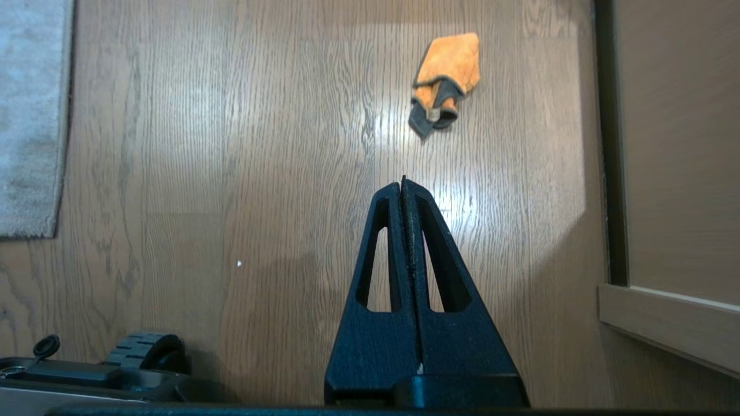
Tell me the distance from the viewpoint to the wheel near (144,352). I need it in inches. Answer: That's 19.1 inches.
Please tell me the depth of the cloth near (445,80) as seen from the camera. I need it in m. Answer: 0.573 meters from the camera.
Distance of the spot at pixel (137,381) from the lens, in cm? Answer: About 40.4 centimeters.
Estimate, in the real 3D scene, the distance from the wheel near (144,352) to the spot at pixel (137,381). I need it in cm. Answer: roughly 9.2 centimeters
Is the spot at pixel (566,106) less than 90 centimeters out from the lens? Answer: Yep
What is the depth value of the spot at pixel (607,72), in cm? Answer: The camera is 58.6 centimeters from the spot at pixel (607,72).
